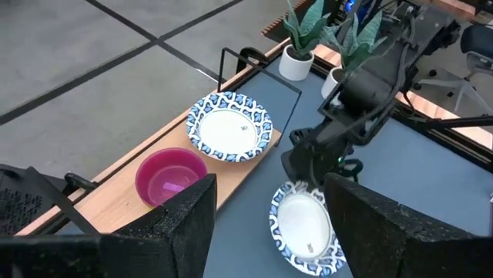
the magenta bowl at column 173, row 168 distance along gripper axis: 321 millimetres
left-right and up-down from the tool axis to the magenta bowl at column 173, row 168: left: 151 millimetres / down: 150 millimetres
